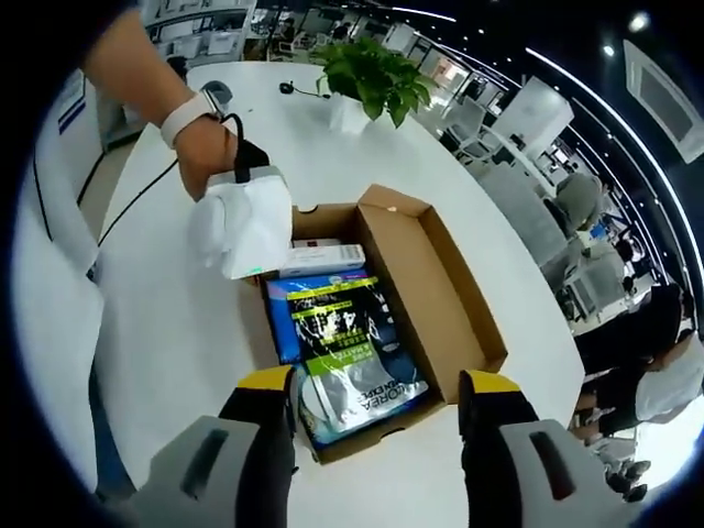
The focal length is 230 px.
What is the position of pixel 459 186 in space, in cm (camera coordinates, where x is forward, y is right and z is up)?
(72.6, 32.3, 28.7)

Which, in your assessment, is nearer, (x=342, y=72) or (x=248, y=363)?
(x=248, y=363)

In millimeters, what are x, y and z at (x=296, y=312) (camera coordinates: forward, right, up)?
(242, -76, -48)

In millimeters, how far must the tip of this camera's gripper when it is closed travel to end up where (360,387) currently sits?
115

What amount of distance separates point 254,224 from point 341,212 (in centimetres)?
19.0

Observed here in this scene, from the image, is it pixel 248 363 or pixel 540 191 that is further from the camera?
pixel 540 191

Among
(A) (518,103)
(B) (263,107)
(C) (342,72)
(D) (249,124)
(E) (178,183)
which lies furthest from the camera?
(A) (518,103)

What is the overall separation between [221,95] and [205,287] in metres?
0.595

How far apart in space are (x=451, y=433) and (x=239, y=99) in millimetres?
1072

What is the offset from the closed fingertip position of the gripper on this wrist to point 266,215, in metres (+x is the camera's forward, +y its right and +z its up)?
(0.027, -0.084, 0.095)

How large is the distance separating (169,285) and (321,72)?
4.852 ft

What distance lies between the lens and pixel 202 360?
218 mm

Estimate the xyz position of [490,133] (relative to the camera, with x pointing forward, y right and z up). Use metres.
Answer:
(2.303, 1.590, 1.741)

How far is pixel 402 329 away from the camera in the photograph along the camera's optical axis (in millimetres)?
270

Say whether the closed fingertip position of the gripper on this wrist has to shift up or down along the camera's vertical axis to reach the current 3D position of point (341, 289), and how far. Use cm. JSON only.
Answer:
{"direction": "up", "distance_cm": 3.0}

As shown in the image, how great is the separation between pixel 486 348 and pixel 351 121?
26.41 inches

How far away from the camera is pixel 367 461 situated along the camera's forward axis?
228mm

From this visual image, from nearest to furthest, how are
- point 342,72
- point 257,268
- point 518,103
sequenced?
1. point 257,268
2. point 342,72
3. point 518,103

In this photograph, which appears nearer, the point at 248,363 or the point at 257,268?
the point at 257,268

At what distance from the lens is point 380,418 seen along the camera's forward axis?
0.678 ft

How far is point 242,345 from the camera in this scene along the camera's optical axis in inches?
9.88

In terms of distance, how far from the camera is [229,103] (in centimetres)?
52.3

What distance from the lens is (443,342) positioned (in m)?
0.279

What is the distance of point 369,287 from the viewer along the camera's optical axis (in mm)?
292

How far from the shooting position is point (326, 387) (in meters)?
0.209

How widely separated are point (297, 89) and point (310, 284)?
93.2cm

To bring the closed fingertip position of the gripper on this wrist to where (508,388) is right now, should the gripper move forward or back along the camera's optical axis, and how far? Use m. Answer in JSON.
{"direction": "back", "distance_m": 0.050}
